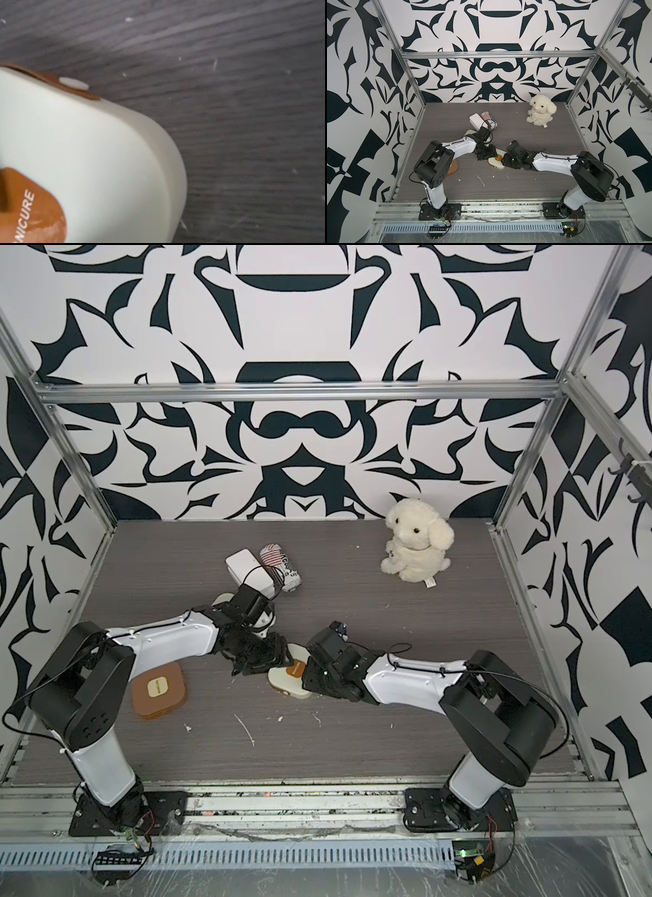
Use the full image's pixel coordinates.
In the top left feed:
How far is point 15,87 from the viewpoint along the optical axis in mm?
85

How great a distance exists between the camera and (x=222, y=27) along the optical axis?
9.3cm

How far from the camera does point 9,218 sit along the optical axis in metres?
0.090

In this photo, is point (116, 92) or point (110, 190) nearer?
point (110, 190)

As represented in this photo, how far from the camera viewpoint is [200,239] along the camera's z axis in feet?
0.326

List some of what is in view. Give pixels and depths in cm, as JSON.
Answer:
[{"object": "table", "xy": [319, 107], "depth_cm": 8.7}]

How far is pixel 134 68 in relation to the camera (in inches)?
4.04

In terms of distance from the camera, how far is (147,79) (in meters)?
0.101

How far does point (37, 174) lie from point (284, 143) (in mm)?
82

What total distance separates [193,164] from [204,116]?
0.054 ft

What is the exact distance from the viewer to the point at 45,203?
0.084 m

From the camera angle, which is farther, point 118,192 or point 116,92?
point 116,92

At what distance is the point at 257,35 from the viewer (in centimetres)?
9.0

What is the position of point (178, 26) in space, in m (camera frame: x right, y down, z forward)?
(0.005, -0.031, 0.097)

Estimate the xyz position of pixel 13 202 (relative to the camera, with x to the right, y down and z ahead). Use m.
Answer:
(-0.056, 0.028, 0.088)

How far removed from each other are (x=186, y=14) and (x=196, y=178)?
0.055 meters

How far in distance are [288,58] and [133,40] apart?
0.052 meters
